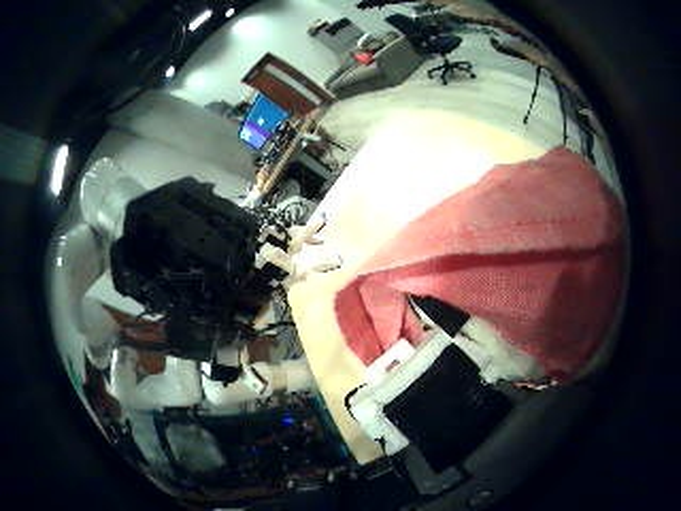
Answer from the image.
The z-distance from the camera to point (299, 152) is 1090 millimeters.
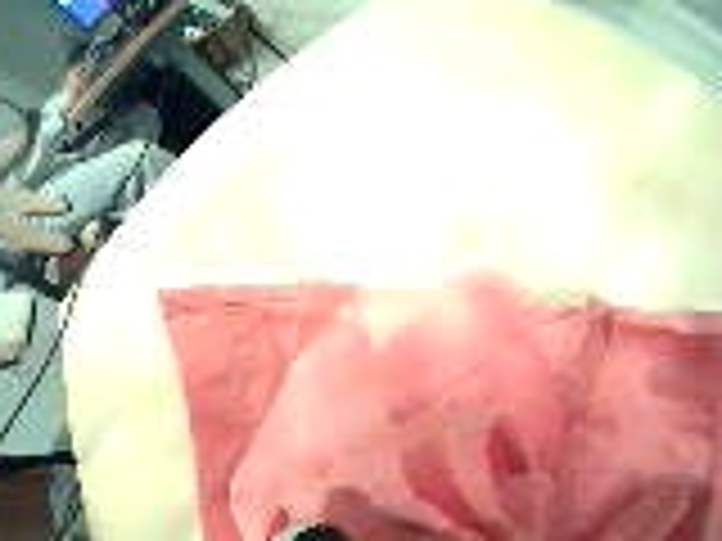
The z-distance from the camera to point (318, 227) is 272 millimeters.
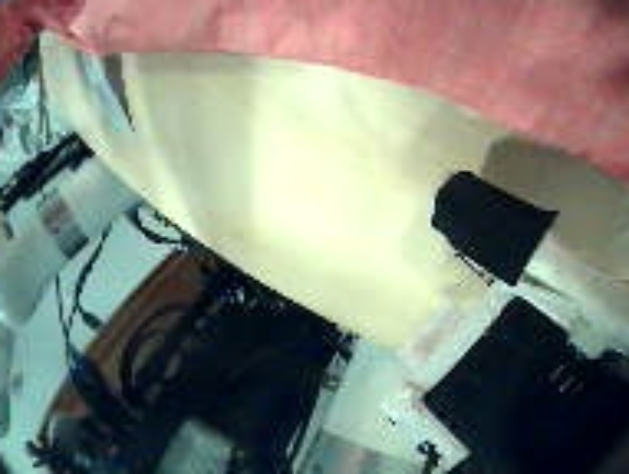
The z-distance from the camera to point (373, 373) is 190 millimeters.
